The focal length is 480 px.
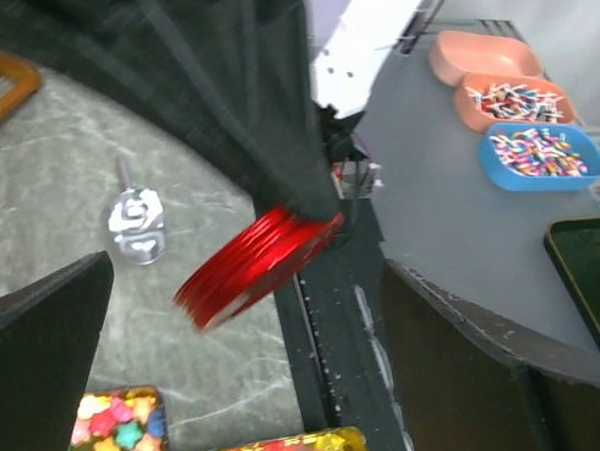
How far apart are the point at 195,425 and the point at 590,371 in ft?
1.472

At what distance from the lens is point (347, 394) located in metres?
0.512

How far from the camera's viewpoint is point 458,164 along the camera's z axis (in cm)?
72.7

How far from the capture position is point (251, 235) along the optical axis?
5.38 inches

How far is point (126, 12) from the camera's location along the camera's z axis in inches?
4.50

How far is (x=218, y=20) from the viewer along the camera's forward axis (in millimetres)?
138

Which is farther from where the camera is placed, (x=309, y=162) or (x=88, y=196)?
(x=88, y=196)

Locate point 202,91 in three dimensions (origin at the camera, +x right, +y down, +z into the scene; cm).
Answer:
(-2.6, -3.5, 12.4)

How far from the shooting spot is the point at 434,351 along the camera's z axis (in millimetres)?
105

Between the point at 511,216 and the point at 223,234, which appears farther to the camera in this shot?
the point at 511,216

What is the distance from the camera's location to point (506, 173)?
2.291 ft

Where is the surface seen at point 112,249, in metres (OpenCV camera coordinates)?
(-0.212, 0.027, 0.527)

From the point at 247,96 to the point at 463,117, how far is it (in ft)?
2.335

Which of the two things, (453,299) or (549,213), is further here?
(549,213)

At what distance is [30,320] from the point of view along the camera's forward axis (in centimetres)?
9.6

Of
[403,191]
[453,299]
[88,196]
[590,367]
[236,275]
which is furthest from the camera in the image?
[403,191]

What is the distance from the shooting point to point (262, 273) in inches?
5.28

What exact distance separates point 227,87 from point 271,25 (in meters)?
0.037

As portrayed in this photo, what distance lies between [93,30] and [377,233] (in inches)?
21.00

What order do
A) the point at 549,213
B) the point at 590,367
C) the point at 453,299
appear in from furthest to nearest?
the point at 549,213 → the point at 453,299 → the point at 590,367

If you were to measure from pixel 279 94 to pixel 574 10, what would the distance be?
118.9 cm

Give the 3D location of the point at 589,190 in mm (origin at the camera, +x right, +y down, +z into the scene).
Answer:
(445, -54, 767)

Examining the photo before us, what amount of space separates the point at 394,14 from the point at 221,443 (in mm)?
430
